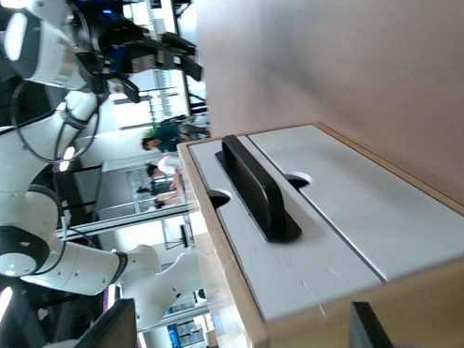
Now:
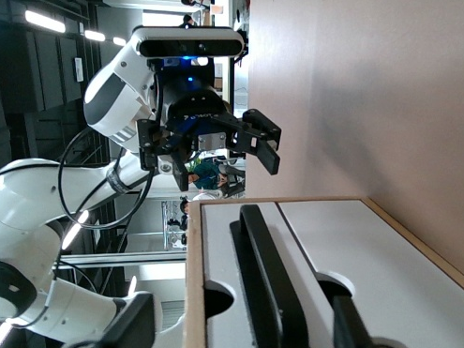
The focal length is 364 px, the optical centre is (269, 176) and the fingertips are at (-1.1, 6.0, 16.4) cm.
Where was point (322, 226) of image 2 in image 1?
[285, 145]
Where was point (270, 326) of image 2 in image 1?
[258, 203]
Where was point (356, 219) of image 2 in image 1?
[309, 138]
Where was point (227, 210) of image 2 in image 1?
[209, 146]
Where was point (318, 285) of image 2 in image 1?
[286, 181]
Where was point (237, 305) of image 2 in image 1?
[233, 199]
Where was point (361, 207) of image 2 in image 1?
[312, 129]
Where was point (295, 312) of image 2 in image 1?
[274, 186]
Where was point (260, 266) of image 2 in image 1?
[245, 169]
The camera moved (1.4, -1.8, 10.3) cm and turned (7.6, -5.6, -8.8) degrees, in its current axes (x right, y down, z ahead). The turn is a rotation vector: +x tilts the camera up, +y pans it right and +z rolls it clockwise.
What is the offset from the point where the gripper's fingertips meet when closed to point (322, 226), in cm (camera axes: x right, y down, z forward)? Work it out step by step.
Same point in image 1: (285, 145)
Lens distortion: small
With the camera's turn undone = (285, 145) rotated by (-7.6, 5.6, 8.8) degrees = (322, 199)
Disparity in y = 199 − 226 = -27 px
Pixels from centre = 199 − 176 = 23 px
Depth = (focal length × move down − pixels from centre × move ahead) ÷ disparity = (364 × (-1.8) − 23 × 10.3) ÷ (-27) = (-655.2 − 236.9) ÷ (-27) = -892.1 ÷ (-27) = 33.0 cm
Right of the camera = (x − centre x) × depth ÷ focal length = (322 − 269) × 33.0 ÷ 364 = 4.8 cm
Down from the camera = (y − centre y) × depth ÷ focal length = (226 − 176) × 33.0 ÷ 364 = 4.5 cm
Offset = (right, down, depth) − fingertips = (4.8, 4.5, 33.0) − (-1.1, 6.0, 16.4) = (5.9, -1.5, 16.6) cm
Between the fingers? no
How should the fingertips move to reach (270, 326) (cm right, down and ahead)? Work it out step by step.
Same point in image 1: (258, 203)
Lens distortion: small
With the camera's turn undone = (258, 203) rotated by (-7.6, 5.6, 8.8) degrees = (286, 253)
Disparity in y = 253 − 326 = -73 px
Pixels from centre = 253 − 176 = 77 px
Depth = (focal length × move down − pixels from centre × move ahead) ÷ disparity = (364 × (-1.8) − 77 × 10.3) ÷ (-73) = (-655.2 − 793.1) ÷ (-73) = -1448.3 ÷ (-73) = 19.8 cm
Right of the camera = (x − centre x) × depth ÷ focal length = (270 − 269) × 19.8 ÷ 364 = 0.1 cm
Down from the camera = (y − centre y) × depth ÷ focal length = (326 − 176) × 19.8 ÷ 364 = 8.2 cm
Offset = (right, down, depth) − fingertips = (0.1, 8.2, 19.8) − (-1.1, 6.0, 16.4) = (1.2, 2.2, 3.4) cm
Between the fingers? no
